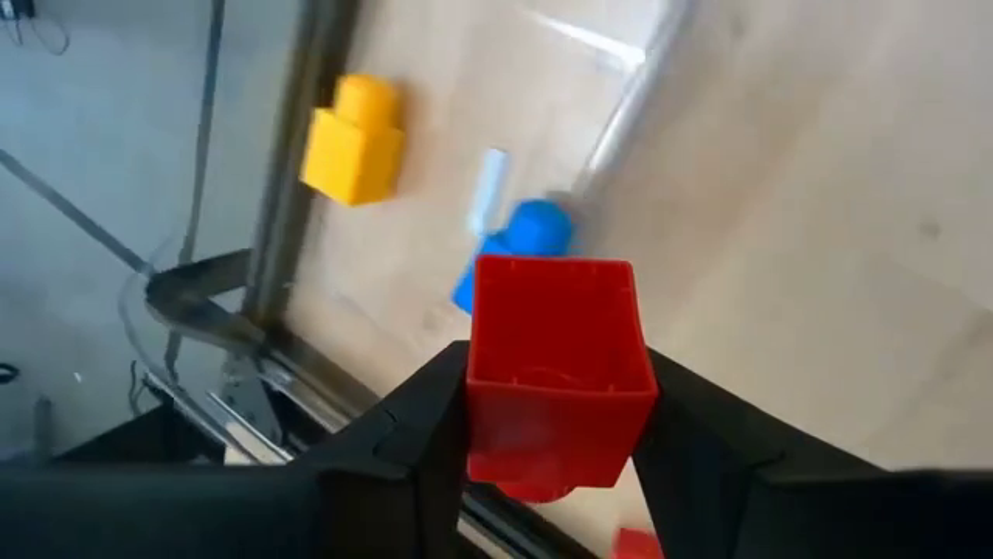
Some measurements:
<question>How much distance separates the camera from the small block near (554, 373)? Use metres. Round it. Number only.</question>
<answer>0.09</answer>
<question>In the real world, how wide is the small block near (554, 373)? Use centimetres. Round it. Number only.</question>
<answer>3</answer>
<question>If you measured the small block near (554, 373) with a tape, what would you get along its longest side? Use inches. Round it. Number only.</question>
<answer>2</answer>
